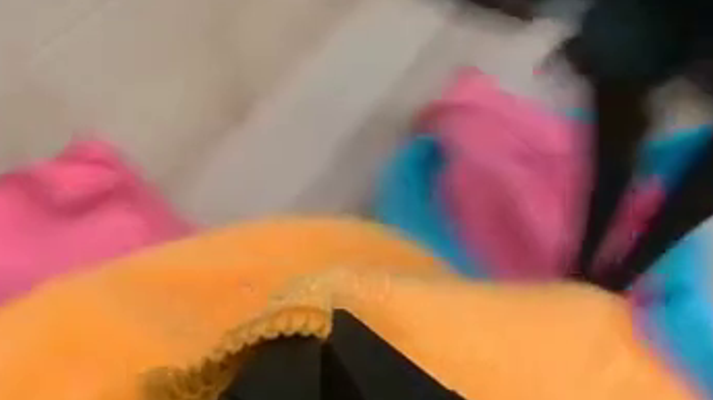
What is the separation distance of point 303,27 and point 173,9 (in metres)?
0.07

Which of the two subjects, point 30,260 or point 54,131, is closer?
point 30,260

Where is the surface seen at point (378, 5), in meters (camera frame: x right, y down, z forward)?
(0.012, -0.119, 0.419)

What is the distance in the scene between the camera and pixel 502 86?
1.401 feet

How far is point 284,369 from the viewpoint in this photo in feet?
0.26

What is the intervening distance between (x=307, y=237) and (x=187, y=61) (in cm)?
12.1

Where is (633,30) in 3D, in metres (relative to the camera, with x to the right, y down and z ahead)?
(0.074, -0.046, 0.196)

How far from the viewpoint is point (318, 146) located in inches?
13.52

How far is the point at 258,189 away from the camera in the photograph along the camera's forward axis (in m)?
0.32

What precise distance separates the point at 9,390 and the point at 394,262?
15.6cm

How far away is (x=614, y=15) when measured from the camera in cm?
19.8

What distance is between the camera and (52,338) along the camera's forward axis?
219mm

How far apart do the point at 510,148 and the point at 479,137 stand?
0.02 m

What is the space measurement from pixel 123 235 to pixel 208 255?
3.8 cm

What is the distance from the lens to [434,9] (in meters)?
0.44

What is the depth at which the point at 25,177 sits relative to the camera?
9.76 inches

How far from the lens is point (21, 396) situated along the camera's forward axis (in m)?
0.21

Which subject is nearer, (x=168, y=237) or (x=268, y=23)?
(x=168, y=237)

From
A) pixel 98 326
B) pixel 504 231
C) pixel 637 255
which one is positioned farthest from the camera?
pixel 504 231

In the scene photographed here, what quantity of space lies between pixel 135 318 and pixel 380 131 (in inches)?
7.05

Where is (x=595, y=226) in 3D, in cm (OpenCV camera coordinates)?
(7.1, 0.8, 21.4)

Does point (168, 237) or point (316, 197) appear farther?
point (316, 197)

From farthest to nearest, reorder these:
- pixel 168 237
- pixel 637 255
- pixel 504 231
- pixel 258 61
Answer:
pixel 258 61 → pixel 504 231 → pixel 168 237 → pixel 637 255
